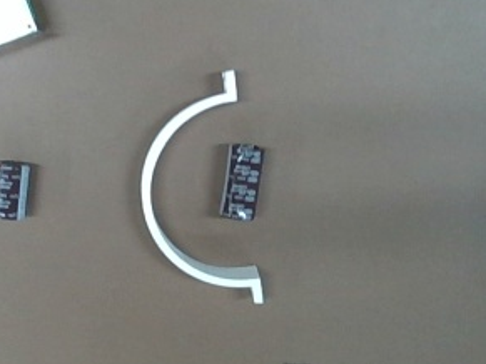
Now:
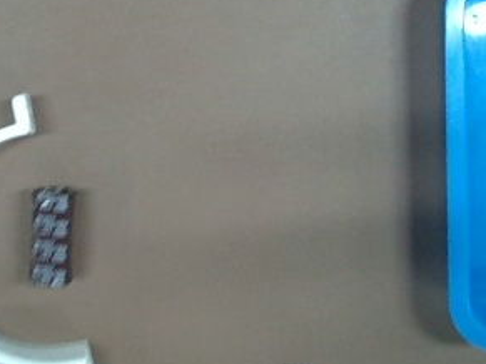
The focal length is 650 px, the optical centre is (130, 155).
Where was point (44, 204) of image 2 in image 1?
[241, 156]
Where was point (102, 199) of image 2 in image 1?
[281, 156]
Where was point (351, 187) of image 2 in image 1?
[478, 162]
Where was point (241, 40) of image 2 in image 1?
[403, 39]
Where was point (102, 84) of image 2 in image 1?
[289, 66]
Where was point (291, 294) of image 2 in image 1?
[420, 243]
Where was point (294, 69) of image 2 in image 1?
[443, 64]
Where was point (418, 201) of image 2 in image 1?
out of view
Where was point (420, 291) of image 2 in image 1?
out of view
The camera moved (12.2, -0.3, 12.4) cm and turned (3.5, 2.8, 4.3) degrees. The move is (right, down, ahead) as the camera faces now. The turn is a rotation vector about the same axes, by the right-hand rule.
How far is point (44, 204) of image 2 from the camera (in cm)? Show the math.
Same point in image 1: (241, 156)
Lens distortion: small
Without the rotation = (241, 156) rotated by (-3.5, -2.8, -4.3) degrees = (210, 188)
Disparity in x = 210 - 44 = 166 px
Pixels from centre = 210 - 130 = 80 px
Depth = (focal length * move right - pixels from centre * move ahead) / disparity = (650 * 12.2 - 80 * 12.4) / 166 = (7930 - 992) / 166 = 6938 / 166 = 41.8 cm
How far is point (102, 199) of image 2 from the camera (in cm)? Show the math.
Same point in image 1: (281, 156)
Lens distortion: small
Without the rotation = (281, 156) rotated by (-3.5, -2.8, -4.3) degrees = (249, 185)
Disparity in x = 249 - 102 = 147 px
Pixels from centre = 249 - 130 = 119 px
Depth = (focal length * move right - pixels from centre * move ahead) / disparity = (650 * 12.2 - 119 * 12.4) / 147 = (7930 - 1475.6) / 147 = 6454.4 / 147 = 43.9 cm
